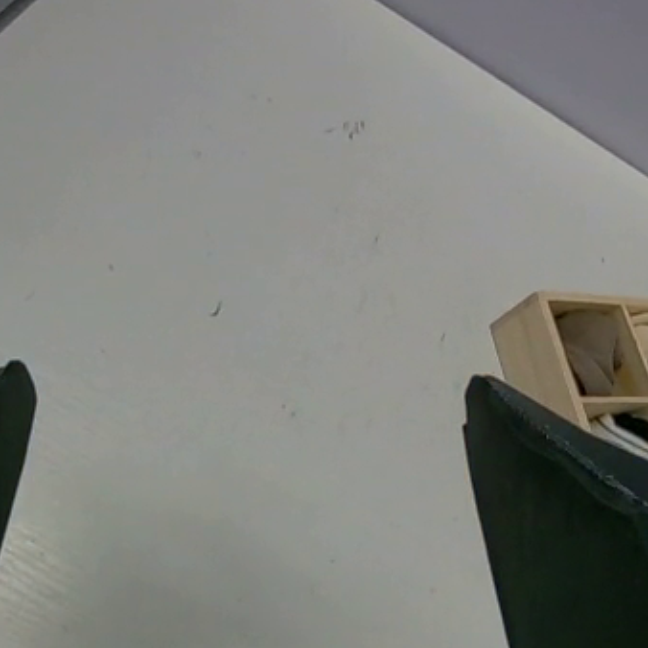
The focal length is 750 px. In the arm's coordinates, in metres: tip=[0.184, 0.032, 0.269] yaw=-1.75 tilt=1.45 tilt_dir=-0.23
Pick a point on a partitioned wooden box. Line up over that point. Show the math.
Partitioned wooden box: at (537, 370)
Where the gripper would land: (45, 601)
Error right in the image ≈ 0.292 m
Error up in the image ≈ 0.164 m
Image right, in the arm's axes = (cos(yaw), sin(yaw)) = (cos(-1.75), sin(-1.75)) = (-0.178, -0.984)
Image up, in the arm's axes = (-sin(yaw), cos(yaw)) = (0.984, -0.178)
Move = error right × image right + error up × image up = 0.292 × (-0.178, -0.984) + 0.164 × (0.984, -0.178) = (0.109, -0.317) m
New position = tip + move = (0.184, 0.032) + (0.109, -0.317) = (0.293, -0.285) m
Distance to move = √(0.109² + (-0.317)²) = 0.335 m
Already lined up (within 0.02 m)? 0.335 ≥ 0.02, so no
